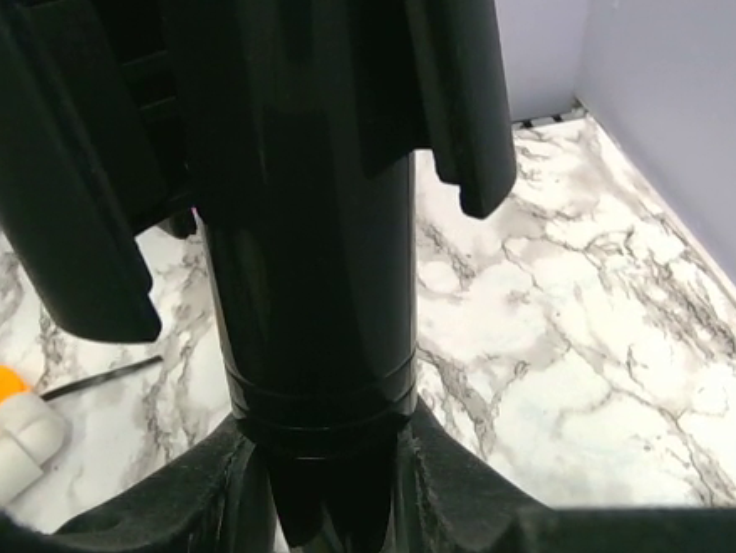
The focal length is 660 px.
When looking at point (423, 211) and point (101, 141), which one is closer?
point (101, 141)

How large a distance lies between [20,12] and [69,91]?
0.041ft

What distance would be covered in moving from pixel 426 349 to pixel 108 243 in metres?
0.37

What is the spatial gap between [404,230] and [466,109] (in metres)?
0.02

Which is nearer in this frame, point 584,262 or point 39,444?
point 39,444

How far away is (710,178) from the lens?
47.7cm

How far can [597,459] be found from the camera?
0.38 m

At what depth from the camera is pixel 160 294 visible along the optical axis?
0.51m

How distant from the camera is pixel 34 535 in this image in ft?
0.13

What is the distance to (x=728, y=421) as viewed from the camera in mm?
389

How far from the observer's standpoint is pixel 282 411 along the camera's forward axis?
10.4 centimetres

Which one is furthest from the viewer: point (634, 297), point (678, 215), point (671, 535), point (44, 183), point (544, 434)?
point (678, 215)

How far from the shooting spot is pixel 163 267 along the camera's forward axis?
1.731ft

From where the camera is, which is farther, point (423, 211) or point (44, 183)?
point (423, 211)

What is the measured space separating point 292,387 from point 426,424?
2.6cm

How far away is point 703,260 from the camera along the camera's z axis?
18.84 inches

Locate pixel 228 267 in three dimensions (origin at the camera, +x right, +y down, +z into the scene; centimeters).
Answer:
(-2.0, -0.1, 9.6)

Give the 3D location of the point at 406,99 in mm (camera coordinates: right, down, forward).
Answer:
(5, -24, 91)

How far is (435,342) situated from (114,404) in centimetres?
22.1

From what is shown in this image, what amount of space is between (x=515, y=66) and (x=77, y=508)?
0.51m

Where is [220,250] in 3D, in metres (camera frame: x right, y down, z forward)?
(-0.022, -0.004, 0.096)

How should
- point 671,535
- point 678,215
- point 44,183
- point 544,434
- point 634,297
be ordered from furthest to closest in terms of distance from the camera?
point 678,215 > point 634,297 > point 544,434 > point 44,183 > point 671,535

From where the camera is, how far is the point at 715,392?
15.87 inches
